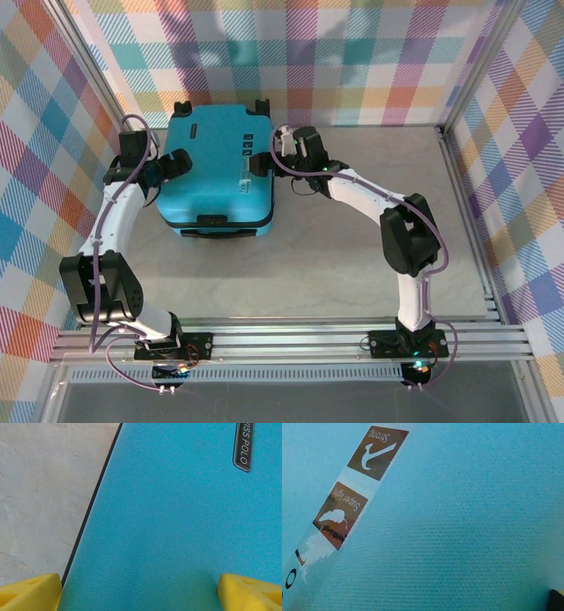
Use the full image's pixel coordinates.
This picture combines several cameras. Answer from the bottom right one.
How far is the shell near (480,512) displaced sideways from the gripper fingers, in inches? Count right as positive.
0.9
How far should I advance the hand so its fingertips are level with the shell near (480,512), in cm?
1.0
